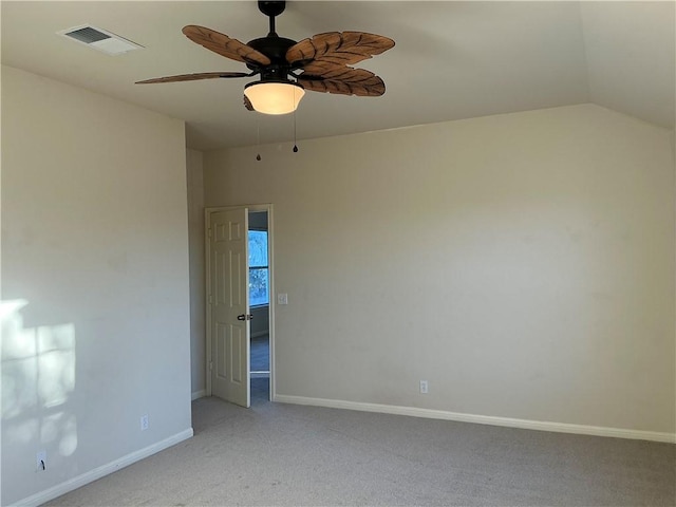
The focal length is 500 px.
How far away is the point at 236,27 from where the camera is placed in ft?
8.36

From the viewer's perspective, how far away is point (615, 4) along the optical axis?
2.23m

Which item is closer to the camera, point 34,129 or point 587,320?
point 34,129

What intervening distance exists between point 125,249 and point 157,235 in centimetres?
35

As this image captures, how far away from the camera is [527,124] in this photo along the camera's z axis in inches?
171

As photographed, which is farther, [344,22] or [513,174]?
[513,174]

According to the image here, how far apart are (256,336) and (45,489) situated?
241 inches

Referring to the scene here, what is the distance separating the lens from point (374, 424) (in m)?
4.56

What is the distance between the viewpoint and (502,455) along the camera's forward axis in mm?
3760

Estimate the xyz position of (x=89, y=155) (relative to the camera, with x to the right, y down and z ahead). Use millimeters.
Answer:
(-1783, -700, 3570)

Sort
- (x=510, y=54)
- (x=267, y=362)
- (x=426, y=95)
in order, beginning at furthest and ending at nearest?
(x=267, y=362)
(x=426, y=95)
(x=510, y=54)

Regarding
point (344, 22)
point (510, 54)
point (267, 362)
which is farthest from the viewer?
point (267, 362)

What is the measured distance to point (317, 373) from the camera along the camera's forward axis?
5.18 m

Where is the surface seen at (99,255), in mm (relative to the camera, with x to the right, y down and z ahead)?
(-1732, 12, 3623)

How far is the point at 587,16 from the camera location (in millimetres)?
2453

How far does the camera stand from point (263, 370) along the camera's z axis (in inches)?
274

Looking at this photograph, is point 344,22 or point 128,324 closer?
point 344,22

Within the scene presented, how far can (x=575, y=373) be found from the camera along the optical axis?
165 inches

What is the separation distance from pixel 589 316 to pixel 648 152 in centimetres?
139

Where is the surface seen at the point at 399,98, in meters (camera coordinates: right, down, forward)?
(0.48, -1.20, 3.88)

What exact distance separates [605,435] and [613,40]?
307 centimetres

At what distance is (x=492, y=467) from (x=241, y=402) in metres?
2.64

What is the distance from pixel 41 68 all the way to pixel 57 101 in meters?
0.29
